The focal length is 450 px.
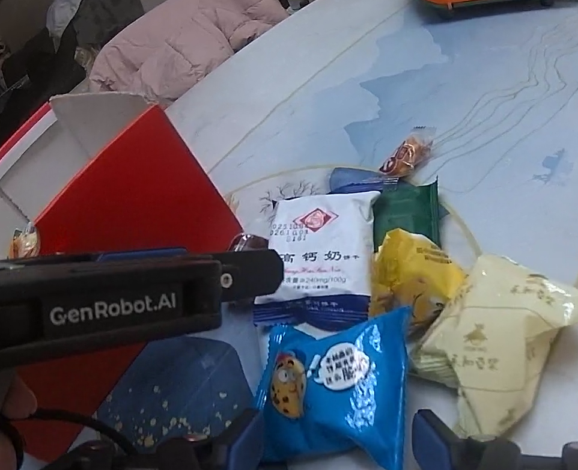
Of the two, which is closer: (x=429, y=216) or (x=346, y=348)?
(x=346, y=348)

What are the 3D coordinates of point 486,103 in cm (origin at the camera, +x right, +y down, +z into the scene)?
(13.9, -10.1, 29.4)

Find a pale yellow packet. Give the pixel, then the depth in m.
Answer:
(504, 338), 0.138 m

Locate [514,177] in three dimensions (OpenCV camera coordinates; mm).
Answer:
(129, -38, 237)

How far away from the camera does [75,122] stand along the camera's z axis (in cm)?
41.4

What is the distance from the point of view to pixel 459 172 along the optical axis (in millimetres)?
257

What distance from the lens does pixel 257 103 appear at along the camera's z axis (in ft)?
1.387

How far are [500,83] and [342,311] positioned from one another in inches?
8.97

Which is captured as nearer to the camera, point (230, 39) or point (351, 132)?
point (351, 132)

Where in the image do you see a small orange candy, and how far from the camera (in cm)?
[408, 155], 26.7 cm

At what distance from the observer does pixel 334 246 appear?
0.725ft

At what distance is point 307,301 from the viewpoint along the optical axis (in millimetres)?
218

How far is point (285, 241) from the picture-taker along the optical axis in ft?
0.766

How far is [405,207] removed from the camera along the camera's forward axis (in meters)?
0.236

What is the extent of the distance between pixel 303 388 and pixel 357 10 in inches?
19.66

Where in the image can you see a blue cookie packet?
(336, 380)

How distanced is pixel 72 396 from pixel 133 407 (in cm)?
4.1

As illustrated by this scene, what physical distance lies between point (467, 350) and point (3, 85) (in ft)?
15.319

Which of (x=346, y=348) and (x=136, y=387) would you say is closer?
(x=346, y=348)

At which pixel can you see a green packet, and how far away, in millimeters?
(405, 212), 234 millimeters

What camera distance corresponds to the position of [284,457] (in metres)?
0.174
